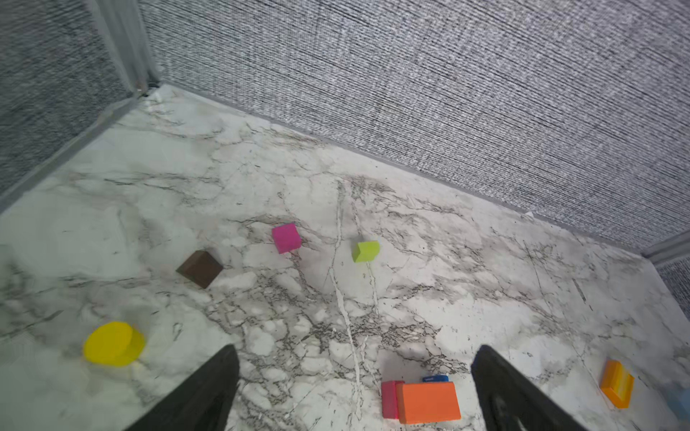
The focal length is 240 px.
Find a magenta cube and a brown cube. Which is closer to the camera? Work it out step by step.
Magenta cube: pixel (286, 237), depth: about 31.3 cm
Brown cube: pixel (199, 268), depth: about 26.3 cm
Depths: 26.3 < 31.3
Closer to the camera: brown cube
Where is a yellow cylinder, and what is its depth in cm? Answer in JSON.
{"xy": [113, 346], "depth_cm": 19.8}
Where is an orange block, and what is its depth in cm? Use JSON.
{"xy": [427, 401], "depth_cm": 23.1}
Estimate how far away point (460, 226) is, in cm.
44.7
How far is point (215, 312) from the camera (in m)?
0.258
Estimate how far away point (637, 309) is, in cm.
47.2
